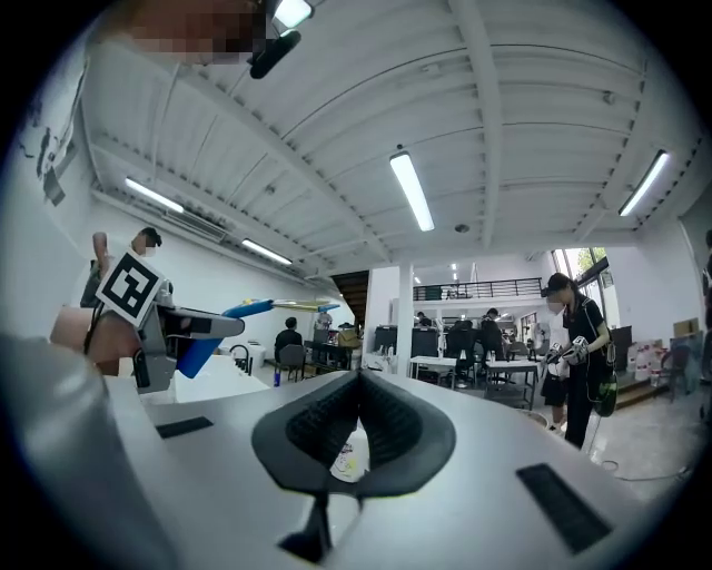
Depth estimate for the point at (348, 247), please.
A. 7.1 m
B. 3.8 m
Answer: B
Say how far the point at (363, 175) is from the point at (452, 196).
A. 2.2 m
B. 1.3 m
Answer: B
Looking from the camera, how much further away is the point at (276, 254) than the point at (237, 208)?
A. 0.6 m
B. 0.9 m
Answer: B
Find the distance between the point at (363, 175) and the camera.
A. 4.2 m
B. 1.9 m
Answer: B
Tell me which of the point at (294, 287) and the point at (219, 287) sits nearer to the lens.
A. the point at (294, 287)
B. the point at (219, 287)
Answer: B
